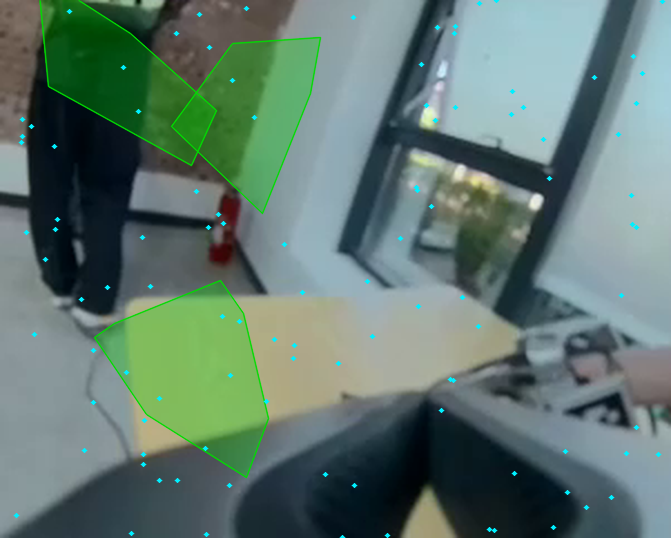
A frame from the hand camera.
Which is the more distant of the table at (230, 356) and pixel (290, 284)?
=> Pixel (290, 284)
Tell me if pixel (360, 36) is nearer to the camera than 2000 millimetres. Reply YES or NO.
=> YES
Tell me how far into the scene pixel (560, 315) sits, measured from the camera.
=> Approx. 926 millimetres
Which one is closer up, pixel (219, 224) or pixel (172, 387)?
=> Pixel (172, 387)
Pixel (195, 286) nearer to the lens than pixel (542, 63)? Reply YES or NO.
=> NO
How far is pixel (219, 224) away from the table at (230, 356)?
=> Approx. 1778 millimetres
